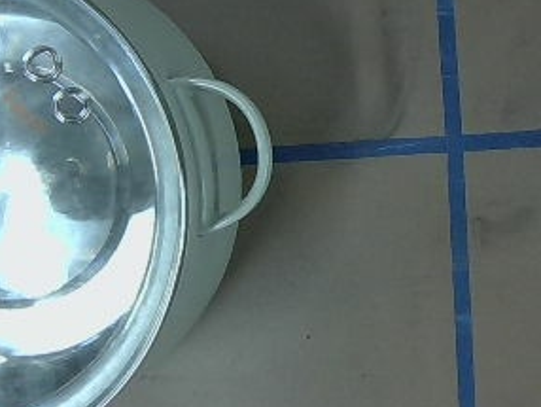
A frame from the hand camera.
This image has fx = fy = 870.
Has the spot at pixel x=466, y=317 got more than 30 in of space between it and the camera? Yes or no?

no

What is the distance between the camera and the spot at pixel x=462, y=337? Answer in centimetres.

51.9 cm

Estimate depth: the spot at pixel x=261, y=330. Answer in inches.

21.1 in

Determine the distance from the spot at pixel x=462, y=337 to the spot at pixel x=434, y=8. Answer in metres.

0.195 m

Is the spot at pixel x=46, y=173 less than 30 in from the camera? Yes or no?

yes

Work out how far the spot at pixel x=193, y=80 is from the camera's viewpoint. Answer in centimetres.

39.9 cm

